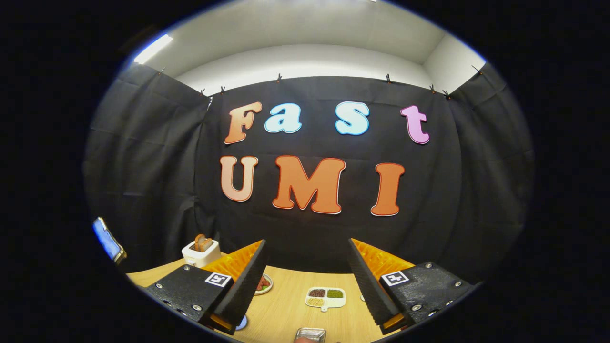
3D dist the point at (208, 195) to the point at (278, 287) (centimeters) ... 82.0
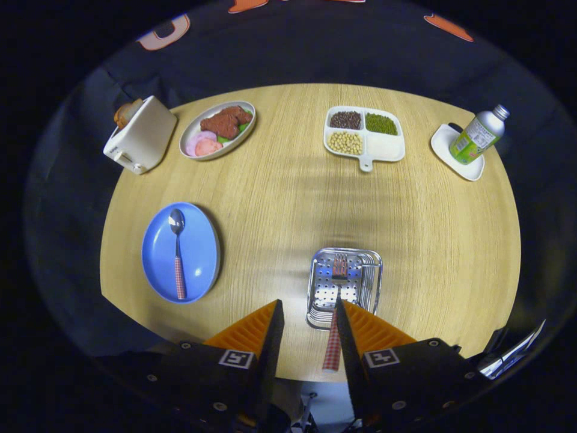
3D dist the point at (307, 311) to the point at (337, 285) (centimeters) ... 6.5
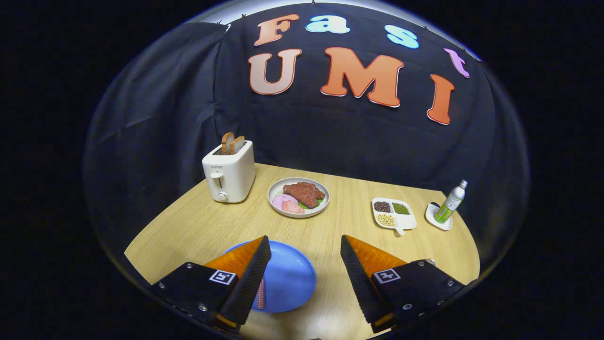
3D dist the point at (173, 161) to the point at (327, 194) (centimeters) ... 90.7
